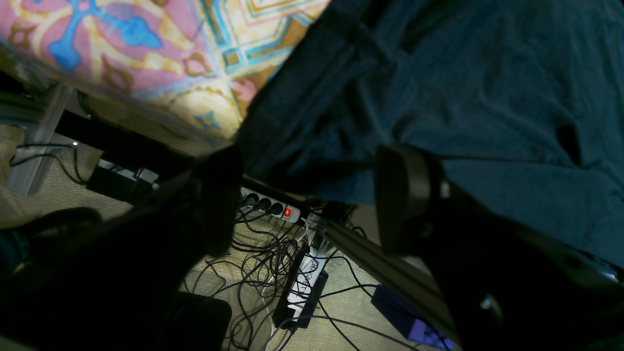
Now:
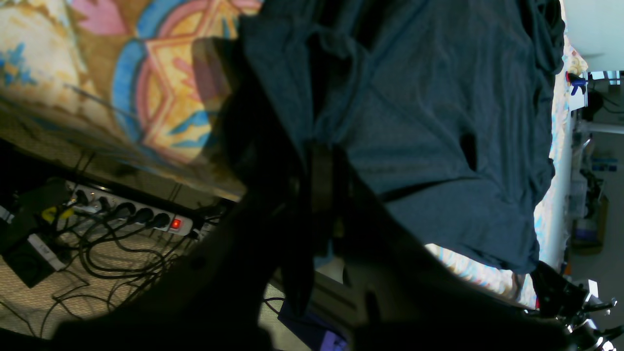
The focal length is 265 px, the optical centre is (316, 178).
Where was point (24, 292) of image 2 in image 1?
hidden
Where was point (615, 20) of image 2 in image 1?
out of view
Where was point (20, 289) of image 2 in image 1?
hidden
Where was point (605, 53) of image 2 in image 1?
out of view
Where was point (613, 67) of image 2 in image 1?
out of view
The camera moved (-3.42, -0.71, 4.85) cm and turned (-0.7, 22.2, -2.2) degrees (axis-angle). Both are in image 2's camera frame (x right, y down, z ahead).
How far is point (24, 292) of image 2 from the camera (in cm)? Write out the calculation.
In image 1: hidden, so can't triangulate
Depth ~ 58.1 cm
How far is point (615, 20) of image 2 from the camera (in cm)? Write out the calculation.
In image 1: out of view, so can't triangulate
Depth ~ 66.7 cm
